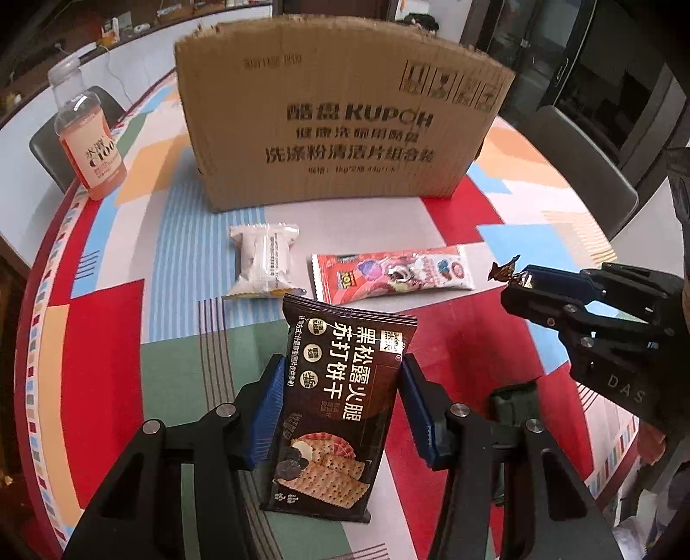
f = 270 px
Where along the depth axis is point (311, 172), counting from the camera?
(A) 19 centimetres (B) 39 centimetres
(A)
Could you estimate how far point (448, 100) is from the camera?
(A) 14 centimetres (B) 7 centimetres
(A)
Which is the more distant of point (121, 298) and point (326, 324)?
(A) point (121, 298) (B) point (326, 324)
(A)
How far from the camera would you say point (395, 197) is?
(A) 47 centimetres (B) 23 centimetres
(B)
